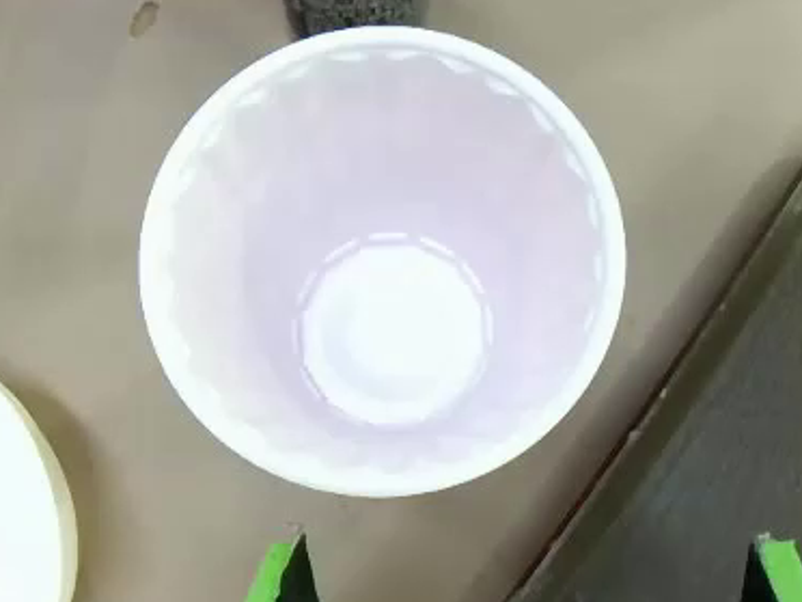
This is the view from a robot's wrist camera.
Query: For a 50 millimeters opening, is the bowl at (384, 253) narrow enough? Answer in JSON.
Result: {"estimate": false}
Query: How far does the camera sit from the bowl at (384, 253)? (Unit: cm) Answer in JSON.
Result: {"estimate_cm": 24.7}
